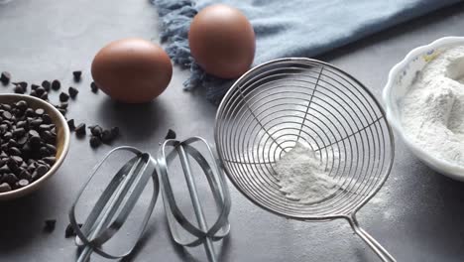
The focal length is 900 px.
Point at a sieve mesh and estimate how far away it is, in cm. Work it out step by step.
Pixel: (308, 122)
Endpoints: (219, 108), (392, 162)
Apparent size = sqrt((392 - 219)^2 + (162 - 108)^2) = 181 px
Actual size ≈ 12.2 cm
Distance from the camera = focal length * actual size / apparent size = 900 * 12.2 / 181 = 60.7 cm
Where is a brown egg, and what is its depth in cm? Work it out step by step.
Pixel: (132, 70)
Endpoints: (92, 67), (172, 72)
Apparent size = sqrt((172 - 92)^2 + (72 - 67)^2) = 80 px
Actual size ≈ 5.4 cm
Distance from the camera = focal length * actual size / apparent size = 900 * 5.4 / 80 = 60.8 cm
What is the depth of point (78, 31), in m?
0.693
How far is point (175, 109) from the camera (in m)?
0.635
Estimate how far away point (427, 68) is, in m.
0.601
